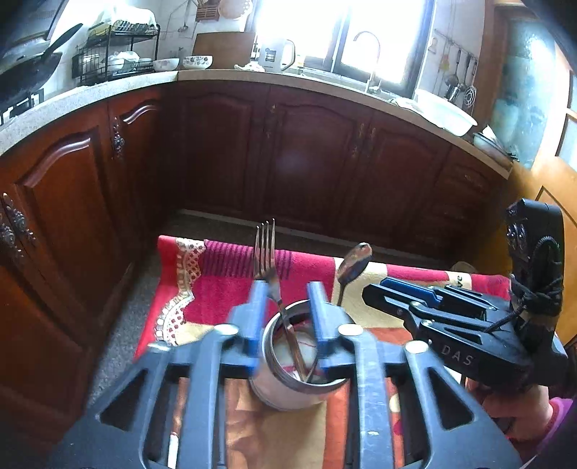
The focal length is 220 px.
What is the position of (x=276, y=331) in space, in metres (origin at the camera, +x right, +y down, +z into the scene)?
(-0.008, 0.080, 0.175)

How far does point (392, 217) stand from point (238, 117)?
0.847 m

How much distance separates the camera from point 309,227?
1.125 m

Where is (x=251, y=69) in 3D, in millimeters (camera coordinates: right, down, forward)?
(-144, -716, 750)

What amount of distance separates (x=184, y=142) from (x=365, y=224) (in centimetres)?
95.1

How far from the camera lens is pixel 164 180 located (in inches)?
35.19

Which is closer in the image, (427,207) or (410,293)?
(410,293)

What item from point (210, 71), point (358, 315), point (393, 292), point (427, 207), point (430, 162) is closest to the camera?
point (393, 292)

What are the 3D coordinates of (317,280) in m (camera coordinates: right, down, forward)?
(0.046, 0.064, 0.317)

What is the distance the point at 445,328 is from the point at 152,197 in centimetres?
100.4

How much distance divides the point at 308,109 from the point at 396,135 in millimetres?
371

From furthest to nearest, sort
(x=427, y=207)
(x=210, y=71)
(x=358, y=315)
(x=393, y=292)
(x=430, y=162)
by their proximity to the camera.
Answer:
1. (x=427, y=207)
2. (x=430, y=162)
3. (x=210, y=71)
4. (x=358, y=315)
5. (x=393, y=292)

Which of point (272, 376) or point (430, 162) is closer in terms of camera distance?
point (272, 376)

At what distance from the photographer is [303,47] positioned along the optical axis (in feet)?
3.356

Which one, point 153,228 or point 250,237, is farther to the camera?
point 250,237

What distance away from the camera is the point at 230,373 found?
0.071 meters

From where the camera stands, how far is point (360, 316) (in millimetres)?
311

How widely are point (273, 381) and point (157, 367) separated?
0.124 m

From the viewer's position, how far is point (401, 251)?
115.9 cm

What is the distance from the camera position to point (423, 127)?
2.299ft

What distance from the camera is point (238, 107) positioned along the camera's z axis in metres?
0.754

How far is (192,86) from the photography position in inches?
27.01

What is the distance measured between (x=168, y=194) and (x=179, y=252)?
0.804m
